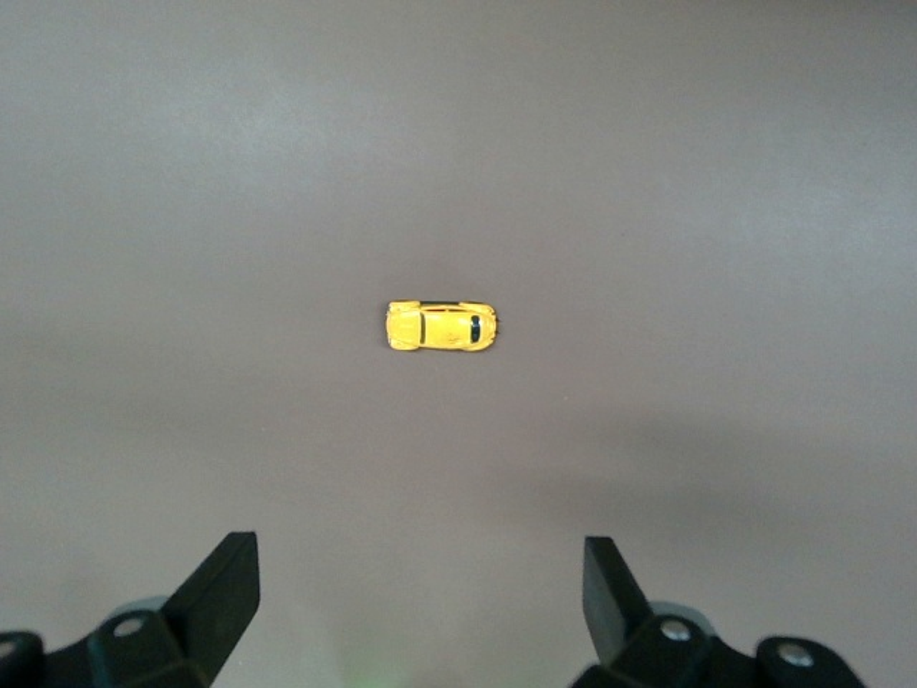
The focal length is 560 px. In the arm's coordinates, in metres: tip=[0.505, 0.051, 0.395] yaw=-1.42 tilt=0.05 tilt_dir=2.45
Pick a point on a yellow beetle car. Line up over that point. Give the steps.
Yellow beetle car: at (460, 326)
Where the gripper would land: (460, 351)
Gap right in the image ≈ 0.000 m
Gap up in the image ≈ 0.025 m
Image right, in the arm's axes = (cos(yaw), sin(yaw)) = (cos(-1.42), sin(-1.42)) = (0.150, -0.989)
Image up, in the arm's axes = (-sin(yaw), cos(yaw)) = (0.989, 0.150)
Move = gap right * image right + gap up * image up = 0.000 * (0.150, -0.989) + 0.025 * (0.989, 0.150) = (0.025, 0.004) m
New position = tip + move = (0.505, 0.051) + (0.025, 0.004) = (0.530, 0.055) m
Distance to move = sqrt(0.025^2 + 0.004^2) = 0.025 m
Lined up before moving (within 0.02 m)? 0.025 >= 0.02, so no
